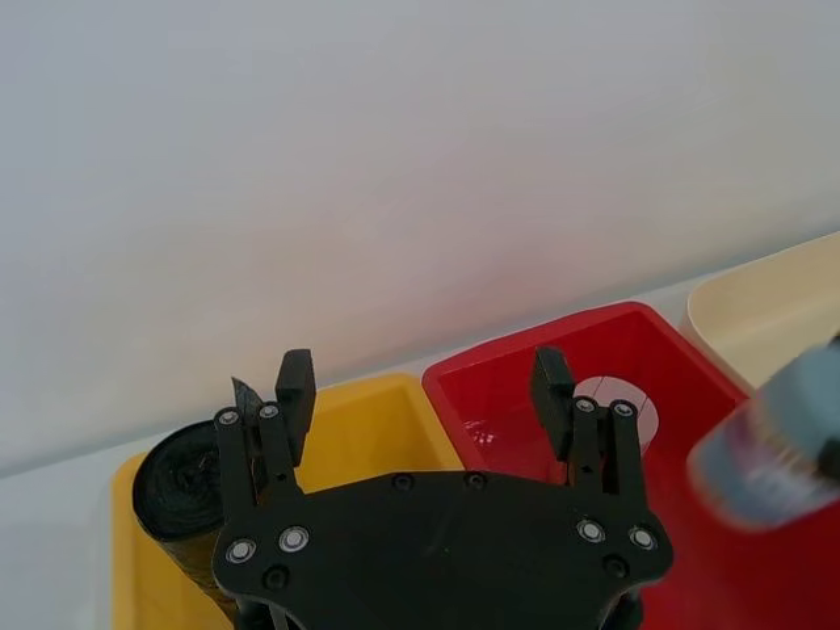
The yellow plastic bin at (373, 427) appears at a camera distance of 33.5 cm.
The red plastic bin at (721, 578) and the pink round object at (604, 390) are 13.2 cm apart.
